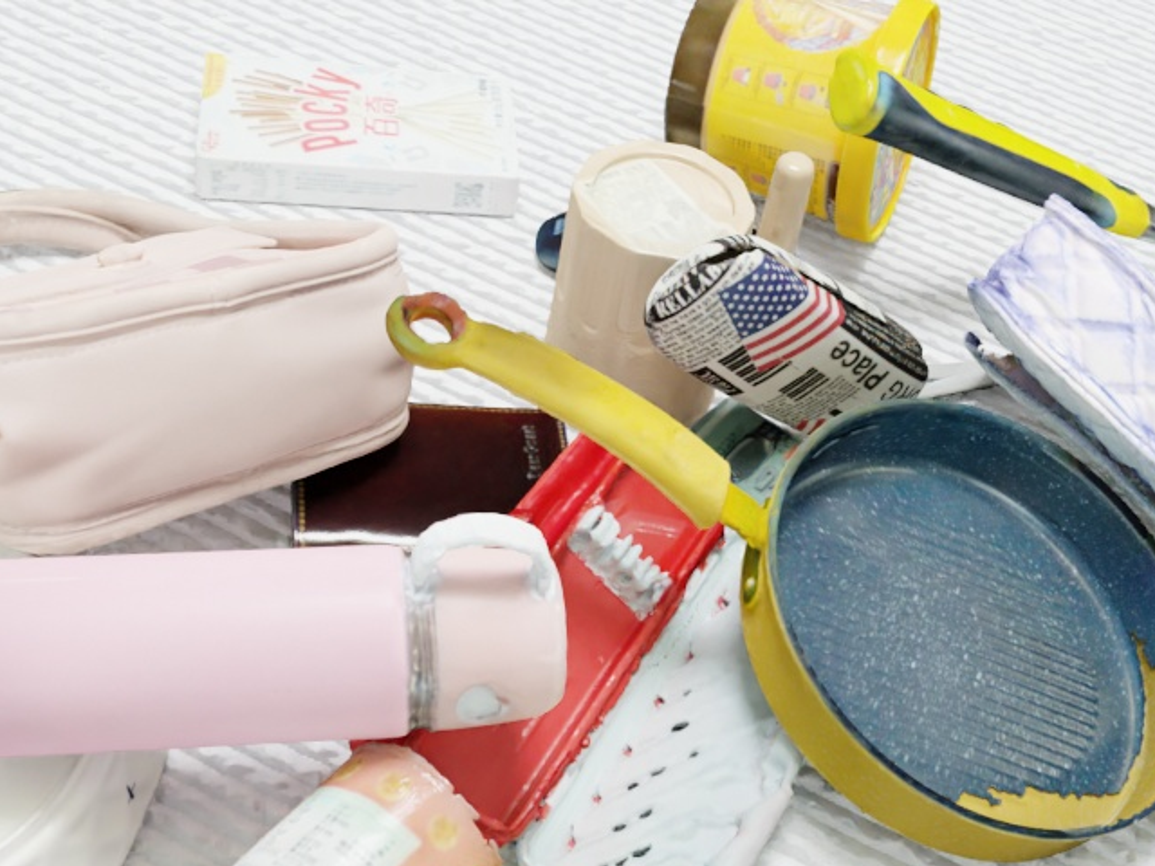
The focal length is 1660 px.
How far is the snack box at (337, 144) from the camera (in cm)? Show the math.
Edges: (198, 124), (517, 148)
Actual span ≈ 16.1 cm
Span in pixels = sqrt((517 - 198)^2 + (148 - 124)^2) = 320 px
Depth = focal length * actual span / span in pixels = 1660 * 16.1 / 320 = 83.5 cm
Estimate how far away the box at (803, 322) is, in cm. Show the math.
Edges: (681, 259), (914, 397)
Actual span ≈ 11.7 cm
Span in pixels = sqrt((914 - 681)^2 + (397 - 259)^2) = 271 px
Depth = focal length * actual span / span in pixels = 1660 * 11.7 / 271 = 71.7 cm
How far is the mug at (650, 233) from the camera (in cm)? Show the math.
Edges: (802, 153), (662, 409)
Actual span ≈ 13.1 cm
Span in pixels = sqrt((802 - 662)^2 + (409 - 153)^2) = 292 px
Depth = focal length * actual span / span in pixels = 1660 * 13.1 / 292 = 74.5 cm
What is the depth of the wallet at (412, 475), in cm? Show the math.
Edges: (297, 480), (542, 475)
Actual span ≈ 10.5 cm
Span in pixels = sqrt((542 - 297)^2 + (480 - 475)^2) = 245 px
Depth = focal length * actual span / span in pixels = 1660 * 10.5 / 245 = 71.1 cm
